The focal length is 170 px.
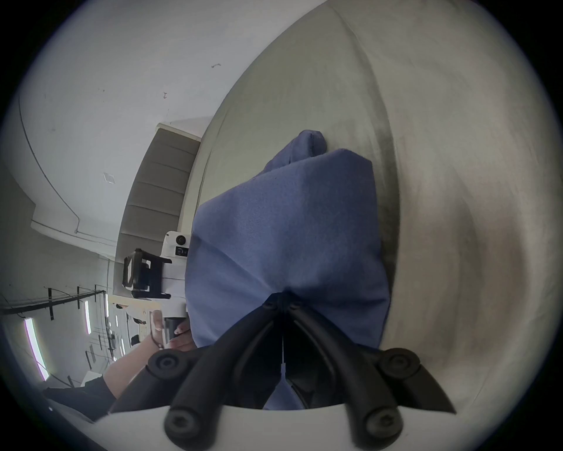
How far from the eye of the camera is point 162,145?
33.81 inches

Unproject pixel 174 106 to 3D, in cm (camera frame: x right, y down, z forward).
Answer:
(-72.4, -80.7, 77.8)

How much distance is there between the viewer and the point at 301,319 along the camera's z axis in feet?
0.235

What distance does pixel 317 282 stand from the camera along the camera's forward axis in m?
0.089

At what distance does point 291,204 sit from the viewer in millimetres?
93

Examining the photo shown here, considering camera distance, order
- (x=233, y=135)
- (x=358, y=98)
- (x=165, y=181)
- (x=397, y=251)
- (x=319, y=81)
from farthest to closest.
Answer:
(x=165, y=181)
(x=233, y=135)
(x=319, y=81)
(x=358, y=98)
(x=397, y=251)

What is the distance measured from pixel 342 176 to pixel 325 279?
57 millimetres

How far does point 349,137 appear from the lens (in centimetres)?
10.0

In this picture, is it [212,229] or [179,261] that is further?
[179,261]

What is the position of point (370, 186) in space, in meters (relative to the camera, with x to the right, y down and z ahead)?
(0.050, -0.022, 0.083)

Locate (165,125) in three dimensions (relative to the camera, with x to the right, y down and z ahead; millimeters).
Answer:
(-861, -745, 895)

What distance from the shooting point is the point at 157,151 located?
83.3 centimetres

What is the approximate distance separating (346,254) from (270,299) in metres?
0.051

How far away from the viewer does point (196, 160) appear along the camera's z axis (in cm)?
80.4

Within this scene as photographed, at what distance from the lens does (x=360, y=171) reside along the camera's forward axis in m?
0.084

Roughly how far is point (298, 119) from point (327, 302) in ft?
0.545

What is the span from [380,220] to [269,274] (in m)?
0.076

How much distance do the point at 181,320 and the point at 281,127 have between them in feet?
0.962

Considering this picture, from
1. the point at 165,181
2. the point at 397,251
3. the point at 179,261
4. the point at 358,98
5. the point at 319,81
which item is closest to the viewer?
the point at 397,251

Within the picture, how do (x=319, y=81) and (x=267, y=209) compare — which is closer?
(x=267, y=209)

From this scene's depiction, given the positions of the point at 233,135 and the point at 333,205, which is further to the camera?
the point at 233,135

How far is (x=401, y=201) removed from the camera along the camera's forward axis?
0.229ft

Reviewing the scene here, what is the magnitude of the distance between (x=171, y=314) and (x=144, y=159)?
3.504 ft
